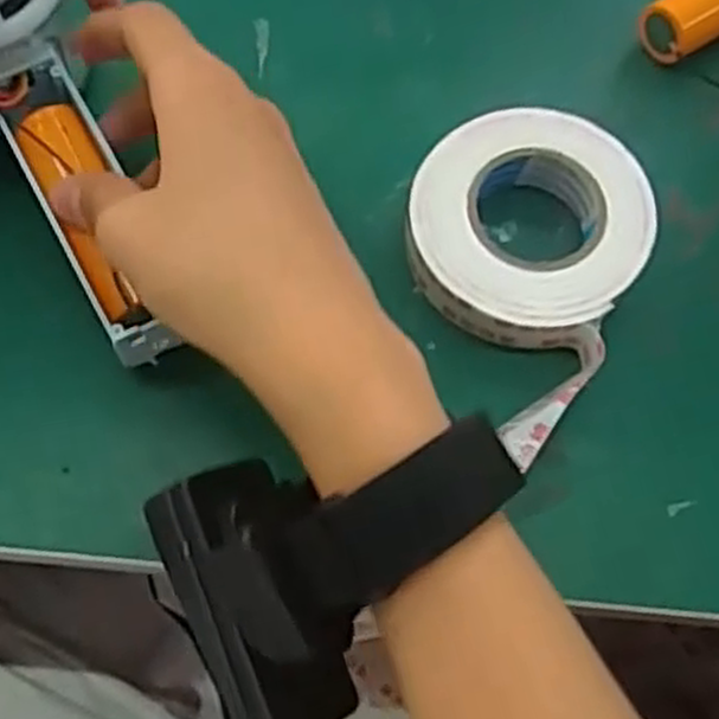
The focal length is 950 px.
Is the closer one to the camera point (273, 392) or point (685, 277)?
point (273, 392)

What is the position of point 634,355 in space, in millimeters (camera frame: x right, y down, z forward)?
(86, -1, 306)

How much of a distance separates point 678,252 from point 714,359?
0.122ft

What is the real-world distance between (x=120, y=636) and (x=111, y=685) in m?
0.037

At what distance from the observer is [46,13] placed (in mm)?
281

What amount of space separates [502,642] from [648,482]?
3.85 inches

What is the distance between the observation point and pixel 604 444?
296 millimetres

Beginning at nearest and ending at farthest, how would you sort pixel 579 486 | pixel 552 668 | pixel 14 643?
pixel 552 668
pixel 579 486
pixel 14 643

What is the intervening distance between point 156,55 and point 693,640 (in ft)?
2.222

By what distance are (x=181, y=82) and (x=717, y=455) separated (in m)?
0.194

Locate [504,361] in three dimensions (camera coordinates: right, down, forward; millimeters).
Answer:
(46, 1, 308)

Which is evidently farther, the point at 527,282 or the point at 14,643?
the point at 14,643

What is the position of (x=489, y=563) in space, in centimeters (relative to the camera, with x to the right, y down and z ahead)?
(2.9, 4.7, 21.8)

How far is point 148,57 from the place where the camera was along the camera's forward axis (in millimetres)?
253

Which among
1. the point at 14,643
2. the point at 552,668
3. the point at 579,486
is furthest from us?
the point at 14,643

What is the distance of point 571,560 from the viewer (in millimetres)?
282

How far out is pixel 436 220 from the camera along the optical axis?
30.1cm

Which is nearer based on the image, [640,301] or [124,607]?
[640,301]

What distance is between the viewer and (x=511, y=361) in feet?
1.010

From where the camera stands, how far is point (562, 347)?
0.307 metres

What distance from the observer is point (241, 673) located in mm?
224

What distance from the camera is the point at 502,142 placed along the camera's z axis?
1.021 feet
